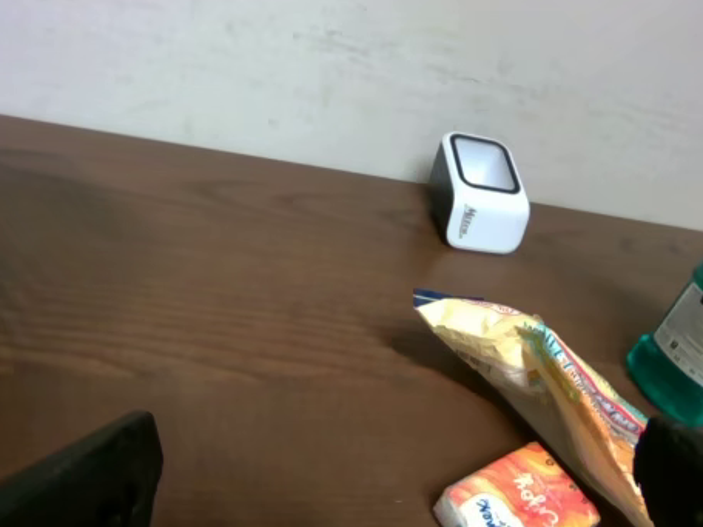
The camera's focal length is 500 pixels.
Guess how far the teal bottle seen at <669, 390> is from the lens. Use centimetres. Answer in JSON.

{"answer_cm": 35.9}

Guess how far the spot at pixel <39, 282> is from the lens. Use centimetres. Answer in JSON.

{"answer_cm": 34.8}

Guess how far the spot at pixel <455, 387> is from the lens. Use centimetres. Answer in JSON.

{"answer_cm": 34.9}

Guess how far the spot at pixel <657, 231> is from the lens. Use centimetres. Answer in JSON.

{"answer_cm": 69.0}

